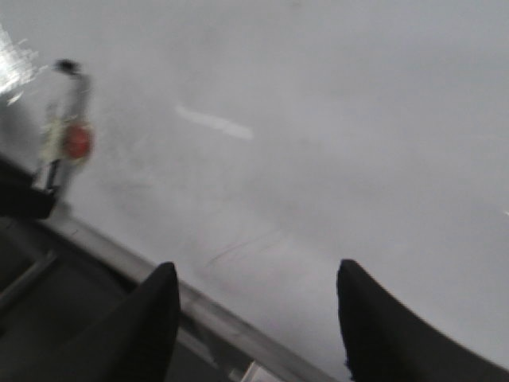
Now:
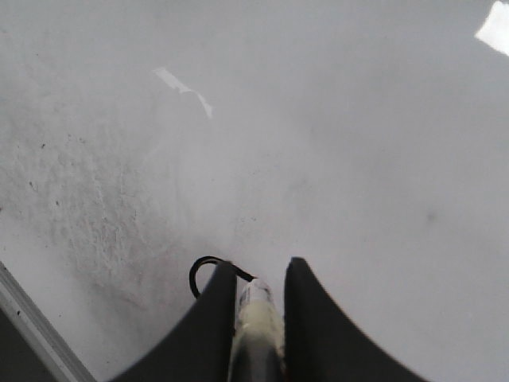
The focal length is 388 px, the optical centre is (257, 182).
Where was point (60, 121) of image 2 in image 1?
[53, 80]
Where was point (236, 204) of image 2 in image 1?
[180, 71]
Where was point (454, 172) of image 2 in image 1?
out of view
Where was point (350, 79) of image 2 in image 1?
out of view
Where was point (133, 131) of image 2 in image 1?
[98, 59]
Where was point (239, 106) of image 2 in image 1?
out of view
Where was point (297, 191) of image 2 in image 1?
[215, 35]
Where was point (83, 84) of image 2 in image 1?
[59, 45]
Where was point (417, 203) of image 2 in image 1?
out of view
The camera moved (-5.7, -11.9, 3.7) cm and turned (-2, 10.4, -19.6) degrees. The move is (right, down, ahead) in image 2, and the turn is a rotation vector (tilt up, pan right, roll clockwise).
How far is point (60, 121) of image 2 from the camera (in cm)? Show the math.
Same point in image 1: (53, 80)
Lens distortion: small
Without the rotation = (53, 80) rotated by (2, -10.4, 19.6) degrees = (8, -31)
Shift in y = -31 - 121 = -152 px
Pixels from centre = -31 - 182 = -213 px
Depth = (focal length × move down - pixels from centre × move ahead) / shift = (388 × (-11.9) - (-213) × 3.7) / (-152) = (-4617.2 - (-788.1)) / (-152) = -3829.1 / (-152) = 25.2 cm
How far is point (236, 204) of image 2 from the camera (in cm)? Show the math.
Same point in image 1: (180, 71)
Lens distortion: small
Without the rotation = (180, 71) rotated by (2, -10.4, 19.6) degrees = (151, 18)
Shift in y = 18 - 204 = -186 px
Pixels from centre = 18 - 182 = -164 px
Depth = (focal length × move down - pixels from centre × move ahead) / shift = (388 × (-11.9) - (-164) × 3.7) / (-186) = (-4617.2 - (-606.8)) / (-186) = -4010.4 / (-186) = 21.6 cm
